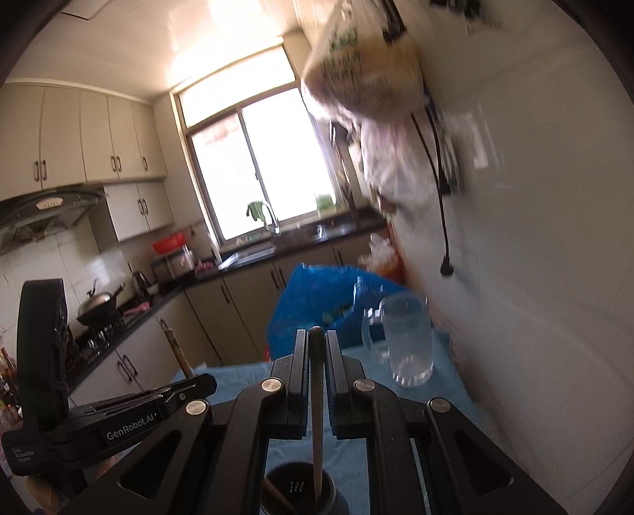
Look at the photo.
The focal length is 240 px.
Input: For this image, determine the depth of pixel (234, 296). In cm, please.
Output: approximately 156.4cm
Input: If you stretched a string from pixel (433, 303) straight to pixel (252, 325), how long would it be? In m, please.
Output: approximately 1.226m
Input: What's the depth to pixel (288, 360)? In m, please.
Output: approximately 0.097m
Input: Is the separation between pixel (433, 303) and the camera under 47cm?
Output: nope
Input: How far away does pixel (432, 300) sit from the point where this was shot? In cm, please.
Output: approximately 79.4cm
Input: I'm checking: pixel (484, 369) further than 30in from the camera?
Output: nope
